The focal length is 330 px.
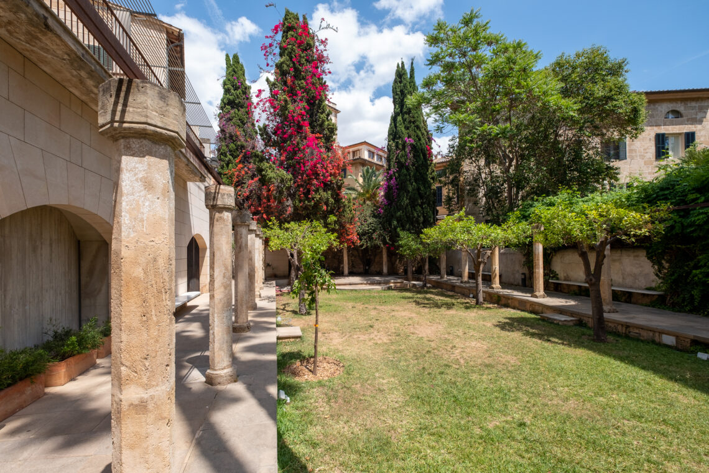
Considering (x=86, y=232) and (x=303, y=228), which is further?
(x=303, y=228)

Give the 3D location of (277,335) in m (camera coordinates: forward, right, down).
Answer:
(7.58, -1.78, 2.28)

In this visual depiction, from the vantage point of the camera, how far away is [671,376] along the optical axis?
217 inches

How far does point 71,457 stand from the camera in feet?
9.25

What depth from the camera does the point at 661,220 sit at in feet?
31.1

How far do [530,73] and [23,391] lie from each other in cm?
1706

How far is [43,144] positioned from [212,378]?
3539mm

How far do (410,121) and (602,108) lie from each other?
929cm

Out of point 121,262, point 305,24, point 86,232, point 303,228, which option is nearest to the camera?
point 121,262

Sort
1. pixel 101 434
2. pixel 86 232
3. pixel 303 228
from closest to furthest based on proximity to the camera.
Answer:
pixel 101 434 < pixel 86 232 < pixel 303 228

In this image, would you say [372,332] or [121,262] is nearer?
[121,262]

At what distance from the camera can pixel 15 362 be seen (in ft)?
11.7

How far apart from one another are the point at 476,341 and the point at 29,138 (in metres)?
8.50

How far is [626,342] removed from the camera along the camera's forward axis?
7566 mm

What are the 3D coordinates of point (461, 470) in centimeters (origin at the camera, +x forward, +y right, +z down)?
(324, 105, 230)

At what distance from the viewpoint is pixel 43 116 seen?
392 cm

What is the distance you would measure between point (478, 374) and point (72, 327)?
23.3 feet

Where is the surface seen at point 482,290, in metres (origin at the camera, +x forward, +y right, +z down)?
(14.70, 5.72, 2.42)

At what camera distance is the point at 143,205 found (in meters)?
1.95

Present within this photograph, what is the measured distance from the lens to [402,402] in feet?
15.3

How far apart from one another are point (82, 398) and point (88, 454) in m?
1.41

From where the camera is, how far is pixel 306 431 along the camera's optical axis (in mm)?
3900

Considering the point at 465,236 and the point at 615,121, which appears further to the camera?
the point at 615,121
